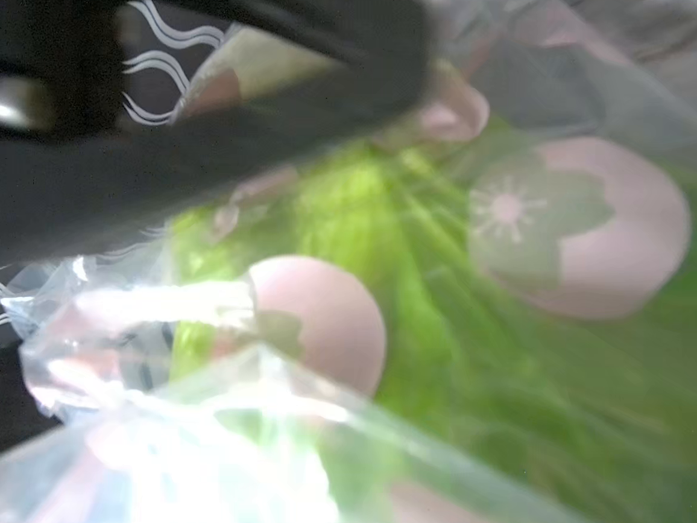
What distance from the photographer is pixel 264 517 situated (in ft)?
0.257

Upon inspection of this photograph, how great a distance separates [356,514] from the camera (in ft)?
0.241

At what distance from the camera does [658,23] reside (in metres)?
0.093

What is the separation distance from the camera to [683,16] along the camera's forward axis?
0.090 m

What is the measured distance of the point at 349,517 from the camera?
0.074 meters

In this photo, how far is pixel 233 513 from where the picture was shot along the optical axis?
7.7 centimetres

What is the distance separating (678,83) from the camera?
88 millimetres

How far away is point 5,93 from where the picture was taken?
49mm
